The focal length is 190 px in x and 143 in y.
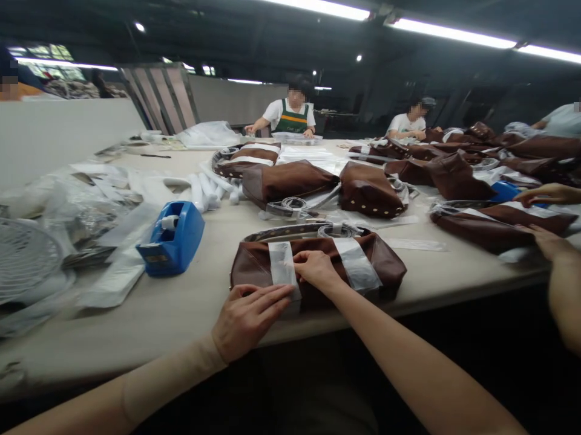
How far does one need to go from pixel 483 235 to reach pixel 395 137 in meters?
1.919

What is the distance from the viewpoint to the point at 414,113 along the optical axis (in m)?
1.936

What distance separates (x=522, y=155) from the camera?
3.308 ft

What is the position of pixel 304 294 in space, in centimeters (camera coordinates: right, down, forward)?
(2.5, 17.8, 33.5)

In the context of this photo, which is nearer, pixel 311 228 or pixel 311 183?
pixel 311 228

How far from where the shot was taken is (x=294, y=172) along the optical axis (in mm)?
649

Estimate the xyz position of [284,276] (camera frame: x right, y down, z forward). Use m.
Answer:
(-0.011, 0.143, 0.352)

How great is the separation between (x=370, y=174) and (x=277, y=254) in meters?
0.507

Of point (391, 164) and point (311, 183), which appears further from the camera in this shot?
point (391, 164)

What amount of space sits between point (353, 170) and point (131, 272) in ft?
2.299

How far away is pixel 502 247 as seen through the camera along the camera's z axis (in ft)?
1.490

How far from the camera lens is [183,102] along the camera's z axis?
5.618 feet

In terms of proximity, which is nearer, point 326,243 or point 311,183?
point 326,243

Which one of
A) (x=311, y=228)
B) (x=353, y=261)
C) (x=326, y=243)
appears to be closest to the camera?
(x=353, y=261)

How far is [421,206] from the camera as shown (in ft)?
2.376

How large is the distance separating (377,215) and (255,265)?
0.442 m

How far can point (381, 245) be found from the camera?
0.422 metres

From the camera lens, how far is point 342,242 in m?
0.416

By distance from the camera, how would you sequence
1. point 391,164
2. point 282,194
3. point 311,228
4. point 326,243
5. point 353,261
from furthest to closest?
1. point 391,164
2. point 282,194
3. point 311,228
4. point 326,243
5. point 353,261

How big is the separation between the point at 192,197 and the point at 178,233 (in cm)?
23.6

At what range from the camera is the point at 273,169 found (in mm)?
653

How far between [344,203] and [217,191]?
0.442 metres

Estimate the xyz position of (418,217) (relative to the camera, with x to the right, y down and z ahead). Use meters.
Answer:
(0.450, 0.000, 0.652)
